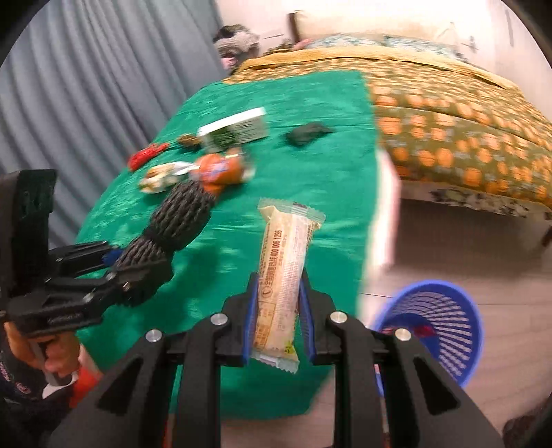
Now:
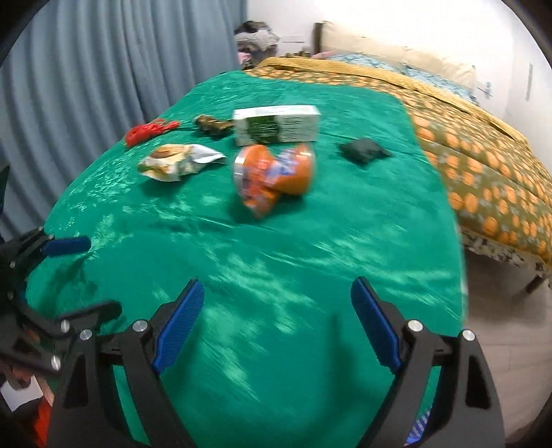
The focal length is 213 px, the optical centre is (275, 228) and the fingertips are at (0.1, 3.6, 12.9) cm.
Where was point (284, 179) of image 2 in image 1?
[222, 174]
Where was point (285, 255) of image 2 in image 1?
[225, 225]
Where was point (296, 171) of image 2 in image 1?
[229, 167]
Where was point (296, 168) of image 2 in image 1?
[229, 165]
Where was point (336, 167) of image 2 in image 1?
[279, 154]
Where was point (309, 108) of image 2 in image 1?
[259, 110]
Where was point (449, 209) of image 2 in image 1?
[378, 166]
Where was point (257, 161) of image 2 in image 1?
[207, 166]
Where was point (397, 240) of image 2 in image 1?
[315, 201]
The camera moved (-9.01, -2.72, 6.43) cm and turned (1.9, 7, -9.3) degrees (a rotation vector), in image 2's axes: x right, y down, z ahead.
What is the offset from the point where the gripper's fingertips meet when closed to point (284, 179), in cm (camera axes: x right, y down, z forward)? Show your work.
In image 1: (222, 174)
Lens distortion: small
With the camera's turn undone = (222, 174) rotated by (-1.9, -7, 9.3) degrees = (203, 169)
Shift in x = 203 − 284 = -81 px
Pixels from centre = 203 − 275 = -72 px
Depth = (focal length × move right − pixels from centre × move ahead) / shift = (213 × (-9.01) − (-72) × 6.43) / (-81) = (-1919.13 − (-462.96)) / (-81) = -1456.17 / (-81) = 18.0 cm
Right of the camera = (x − centre x) × depth / focal length = (284 − 275) × 18.0 / 213 = 0.8 cm
Down from the camera = (y − centre y) × depth / focal length = (179 − 228) × 18.0 / 213 = -4.1 cm
From the fingertips = (right, down, depth) − fingertips = (0.8, -4.1, 18.0) − (0.1, 3.6, 12.9) = (0.7, -7.7, 5.1) cm
Is that point where the fingertips would close? no
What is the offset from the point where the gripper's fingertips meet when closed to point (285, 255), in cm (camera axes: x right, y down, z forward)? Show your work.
In image 1: (225, 225)
Lens distortion: small
With the camera's turn undone = (225, 225) rotated by (-1.9, -7, 9.3) degrees = (197, 222)
Shift in x = 197 − 285 = -88 px
Pixels from centre = 197 − 275 = -78 px
Depth = (focal length × move right − pixels from centre × move ahead) / shift = (213 × (-9.01) − (-78) × 6.43) / (-88) = (-1919.13 − (-501.54)) / (-88) = -1417.59 / (-88) = 16.1 cm
Right of the camera = (x − centre x) × depth / focal length = (285 − 275) × 16.1 / 213 = 0.8 cm
Down from the camera = (y − centre y) × depth / focal length = (255 − 228) × 16.1 / 213 = 2.0 cm
From the fingertips = (right, down, depth) − fingertips = (0.8, 2.0, 16.1) − (0.1, 3.6, 12.9) = (0.7, -1.6, 3.2) cm
Is that point where the fingertips would close? no
